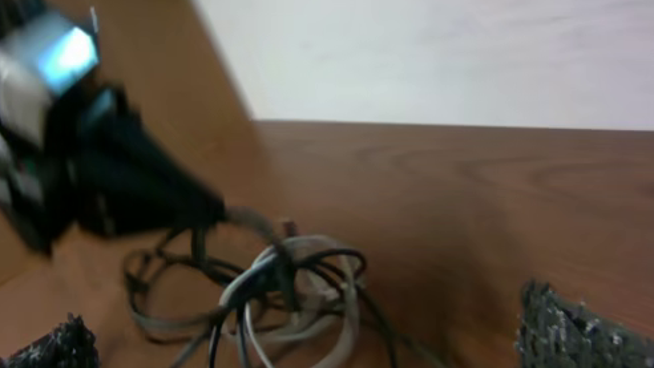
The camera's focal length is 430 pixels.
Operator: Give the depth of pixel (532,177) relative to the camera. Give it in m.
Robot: That's 0.503 meters.
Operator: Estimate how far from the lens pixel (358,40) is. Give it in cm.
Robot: It's roughly 73.1 centimeters from the lens.
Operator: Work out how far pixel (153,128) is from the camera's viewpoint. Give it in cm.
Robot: I'd estimate 101.0 centimeters.
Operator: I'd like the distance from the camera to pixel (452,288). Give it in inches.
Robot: Maybe 16.0 inches.
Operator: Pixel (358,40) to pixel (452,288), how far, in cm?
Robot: About 47.3 centimeters apart.
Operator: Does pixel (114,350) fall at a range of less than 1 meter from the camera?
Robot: Yes
